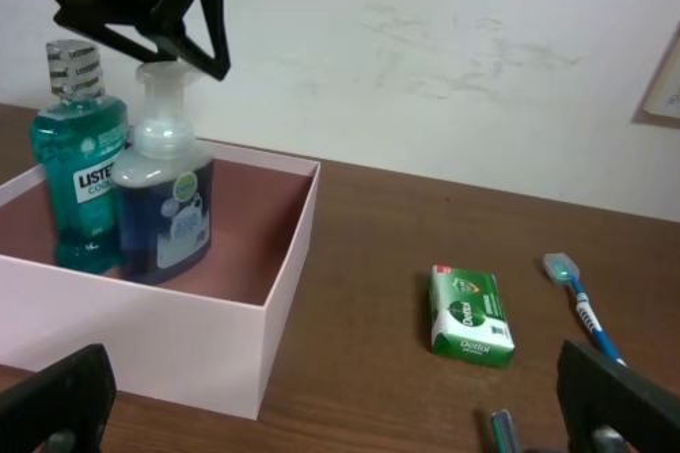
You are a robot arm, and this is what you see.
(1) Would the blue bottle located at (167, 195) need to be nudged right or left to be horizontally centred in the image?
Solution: right
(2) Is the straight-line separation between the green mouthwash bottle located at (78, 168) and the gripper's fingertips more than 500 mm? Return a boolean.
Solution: false
